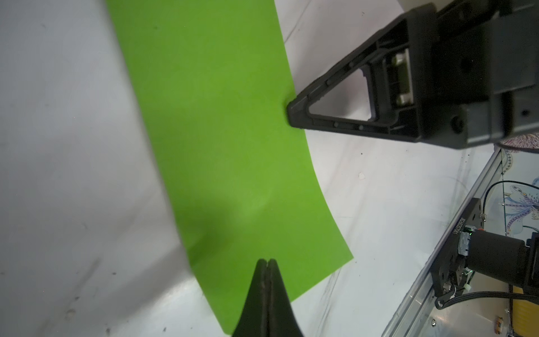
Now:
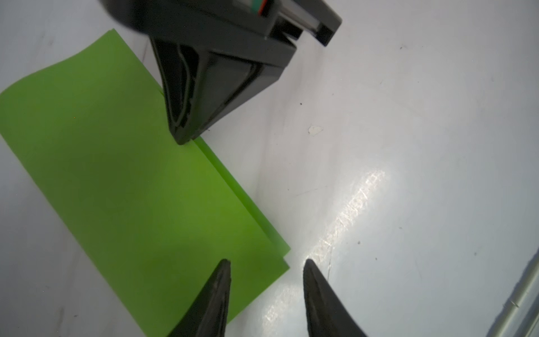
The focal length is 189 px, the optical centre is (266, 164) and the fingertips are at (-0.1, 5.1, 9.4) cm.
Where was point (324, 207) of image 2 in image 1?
[350, 231]
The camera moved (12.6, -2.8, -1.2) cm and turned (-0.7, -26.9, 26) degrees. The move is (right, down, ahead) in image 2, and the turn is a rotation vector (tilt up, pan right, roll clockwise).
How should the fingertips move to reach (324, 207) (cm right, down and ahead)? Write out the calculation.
Match in image 1: (350, 231)
Lens distortion: small
With the camera's turn undone = (350, 231) rotated by (0.7, 26.9, -26) degrees = (532, 169)
Parallax in x = 532 - 324 = 208 px
Pixels from centre = 532 - 266 = 266 px
Depth = (focal length × move right - pixels from centre × move ahead) / parallax = (189 × 12.6 - 266 × (-1.2)) / 208 = (2381.4 - (-319.2)) / 208 = 2700.6 / 208 = 13.0 cm
Right of the camera ≈ 4.0 cm
Down from the camera ≈ 2.8 cm
From the fingertips = (right, down, depth) - fingertips = (4.0, 2.8, 13.0) - (-0.1, 5.1, 9.4) = (4.1, -2.3, 3.6) cm
Is that point where the fingertips would close? no
